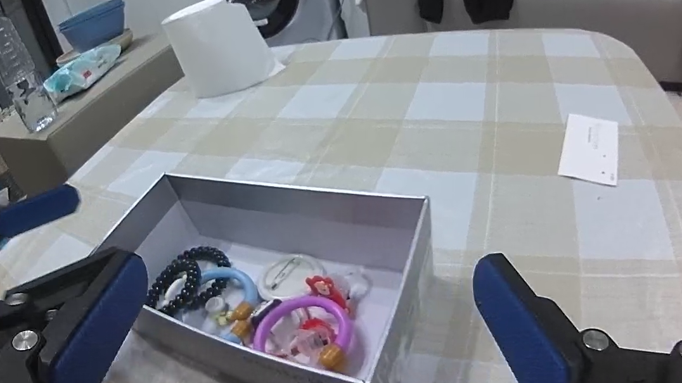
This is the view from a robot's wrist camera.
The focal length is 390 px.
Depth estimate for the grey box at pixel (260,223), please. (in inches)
9.6 in

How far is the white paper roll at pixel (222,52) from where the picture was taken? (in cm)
50.0 cm

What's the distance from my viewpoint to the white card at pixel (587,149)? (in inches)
10.1 in

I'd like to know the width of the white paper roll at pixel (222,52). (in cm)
11.8 cm

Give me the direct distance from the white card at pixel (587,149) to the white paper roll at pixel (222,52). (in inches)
17.2 in

